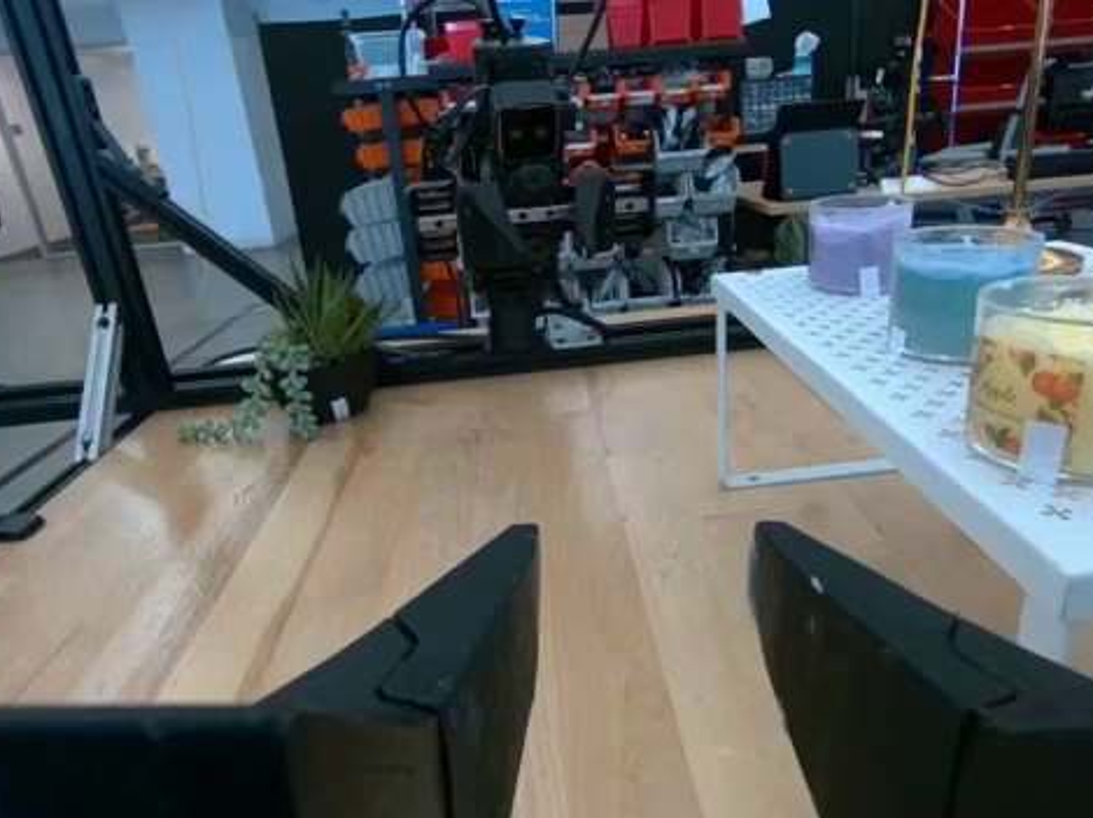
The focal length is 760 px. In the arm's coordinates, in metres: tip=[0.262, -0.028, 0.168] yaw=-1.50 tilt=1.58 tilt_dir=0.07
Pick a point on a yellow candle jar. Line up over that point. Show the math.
Yellow candle jar: at (1089, 341)
Spot straight below the gripper: below the image
Error right in the image: about 0.115 m
Error up in the image: about 0.081 m
Image right, in the arm's axes = (cos(yaw), sin(yaw)) = (cos(-1.50), sin(-1.50)) = (0.071, -0.997)
Image up, in the arm's axes = (-sin(yaw), cos(yaw)) = (0.997, 0.071)
Move = error right * image right + error up * image up = 0.115 * (0.071, -0.997) + 0.081 * (0.997, 0.071) = (0.089, -0.109) m
Goal = tip + move = (0.262, -0.028) + (0.089, -0.109) = (0.351, -0.137) m
Length of the move = sqrt(0.089^2 + (-0.109)^2) = 0.141 m
Lined up before the move (within 0.02 m)? 0.141 >= 0.02, so no
